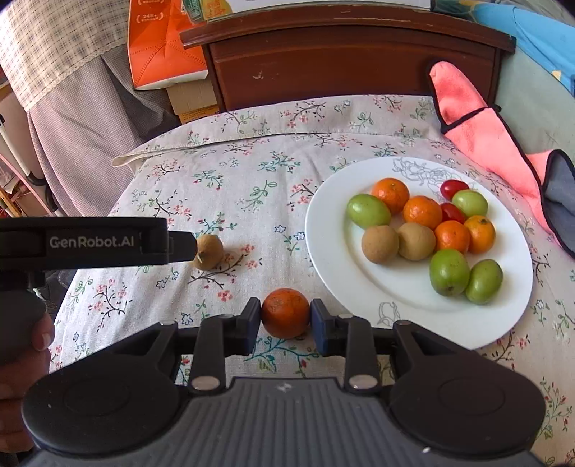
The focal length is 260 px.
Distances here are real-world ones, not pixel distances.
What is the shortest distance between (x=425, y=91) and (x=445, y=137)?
0.079 meters

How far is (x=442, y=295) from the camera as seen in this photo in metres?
0.161

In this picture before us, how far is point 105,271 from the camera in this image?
0.778ft

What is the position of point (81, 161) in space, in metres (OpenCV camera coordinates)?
(-0.458, -0.182, 0.457)

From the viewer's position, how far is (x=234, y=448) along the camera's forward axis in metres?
0.038

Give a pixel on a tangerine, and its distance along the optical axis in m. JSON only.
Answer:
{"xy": [285, 313], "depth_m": 0.131}

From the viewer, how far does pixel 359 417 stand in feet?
0.147

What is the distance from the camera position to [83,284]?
0.233m

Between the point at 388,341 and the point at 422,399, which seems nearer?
the point at 422,399

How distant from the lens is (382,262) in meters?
0.184

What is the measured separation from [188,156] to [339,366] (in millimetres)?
338

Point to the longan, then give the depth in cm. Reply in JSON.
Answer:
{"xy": [208, 252], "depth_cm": 20.7}

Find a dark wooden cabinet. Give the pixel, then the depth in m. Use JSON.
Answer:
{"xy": [341, 58], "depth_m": 0.304}

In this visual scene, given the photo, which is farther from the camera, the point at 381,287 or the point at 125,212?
the point at 125,212

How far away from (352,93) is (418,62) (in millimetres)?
118

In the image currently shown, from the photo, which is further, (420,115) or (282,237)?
(420,115)

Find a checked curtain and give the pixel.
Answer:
(65,90)

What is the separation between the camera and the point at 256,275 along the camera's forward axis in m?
0.210

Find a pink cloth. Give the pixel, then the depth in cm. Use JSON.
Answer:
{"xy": [478, 133], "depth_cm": 27.6}

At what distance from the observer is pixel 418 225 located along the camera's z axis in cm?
18.1

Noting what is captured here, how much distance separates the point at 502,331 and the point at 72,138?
28.77 inches

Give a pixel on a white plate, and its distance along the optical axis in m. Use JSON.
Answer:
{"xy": [359, 287], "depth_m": 0.174}

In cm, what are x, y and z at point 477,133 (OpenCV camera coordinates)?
(26.9, -15.1, 27.7)
